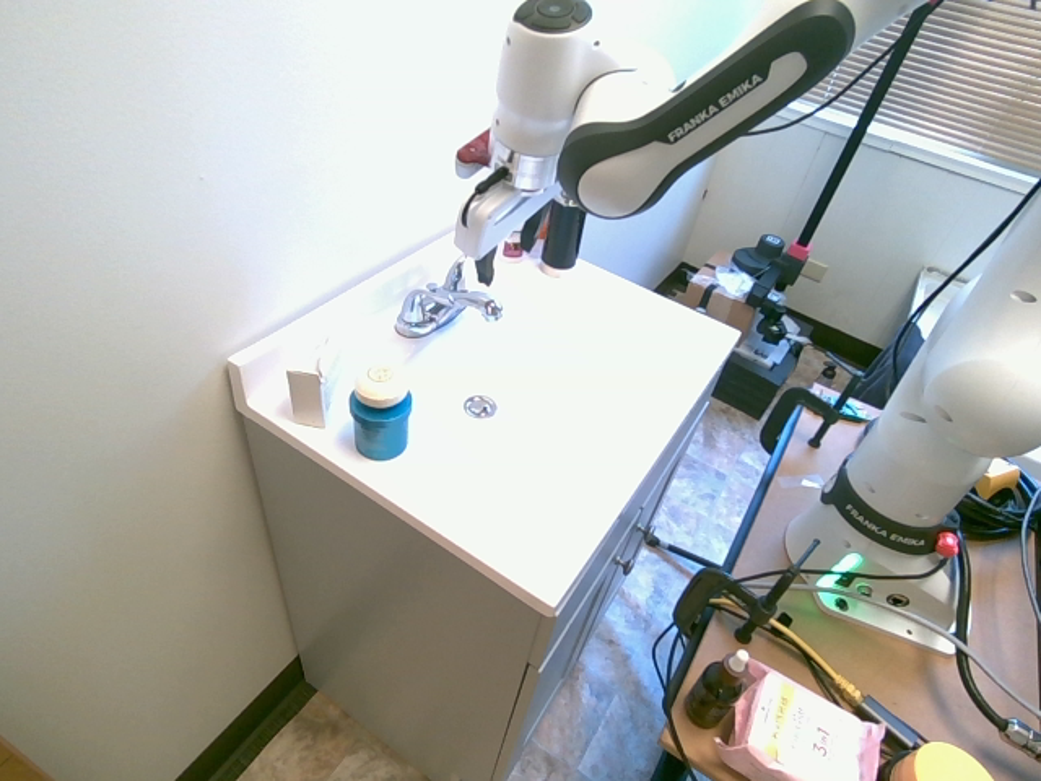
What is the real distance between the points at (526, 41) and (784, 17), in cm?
21.7
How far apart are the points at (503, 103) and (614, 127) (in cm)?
13.6
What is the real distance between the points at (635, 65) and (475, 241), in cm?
23.7
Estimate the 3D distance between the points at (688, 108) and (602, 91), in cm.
10.8
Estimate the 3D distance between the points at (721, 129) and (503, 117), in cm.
22.7
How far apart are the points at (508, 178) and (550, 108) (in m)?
0.099
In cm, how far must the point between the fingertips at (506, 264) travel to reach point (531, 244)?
4.3
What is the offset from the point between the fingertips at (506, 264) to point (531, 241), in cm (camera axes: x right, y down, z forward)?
3.3, -3.1, -0.1
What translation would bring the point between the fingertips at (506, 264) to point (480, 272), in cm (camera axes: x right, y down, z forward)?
-3.3, 1.9, -4.1
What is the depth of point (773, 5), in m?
0.481
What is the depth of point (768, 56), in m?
0.482
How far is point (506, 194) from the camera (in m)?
0.702
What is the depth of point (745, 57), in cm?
48.7
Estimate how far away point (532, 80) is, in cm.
59.3
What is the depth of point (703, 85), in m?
0.508
